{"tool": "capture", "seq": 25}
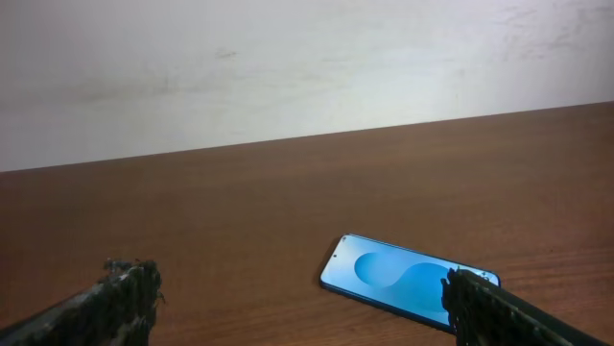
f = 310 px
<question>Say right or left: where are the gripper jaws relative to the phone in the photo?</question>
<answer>left</answer>
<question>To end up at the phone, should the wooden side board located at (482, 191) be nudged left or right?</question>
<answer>left</answer>
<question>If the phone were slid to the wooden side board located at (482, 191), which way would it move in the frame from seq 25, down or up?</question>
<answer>up</answer>
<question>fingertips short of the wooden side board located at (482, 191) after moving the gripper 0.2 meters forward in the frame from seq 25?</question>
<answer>Yes.</answer>
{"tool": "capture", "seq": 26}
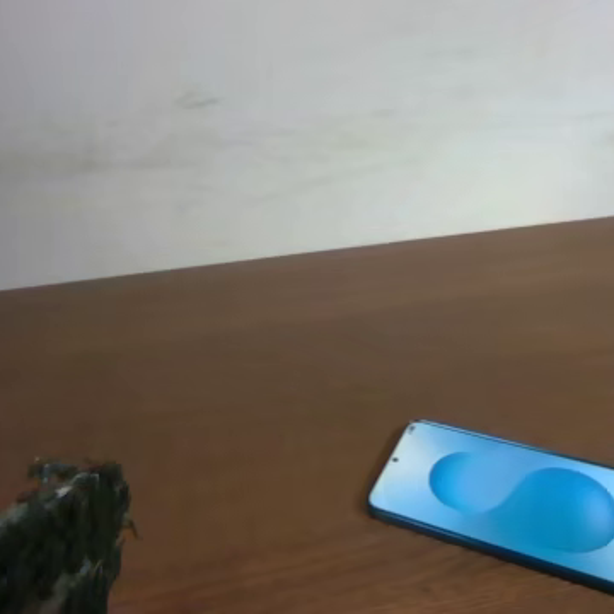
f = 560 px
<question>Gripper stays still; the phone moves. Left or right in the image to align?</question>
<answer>left</answer>
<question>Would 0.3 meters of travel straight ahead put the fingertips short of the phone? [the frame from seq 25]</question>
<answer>No.</answer>
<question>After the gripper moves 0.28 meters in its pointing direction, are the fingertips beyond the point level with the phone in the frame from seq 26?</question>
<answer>Yes.</answer>
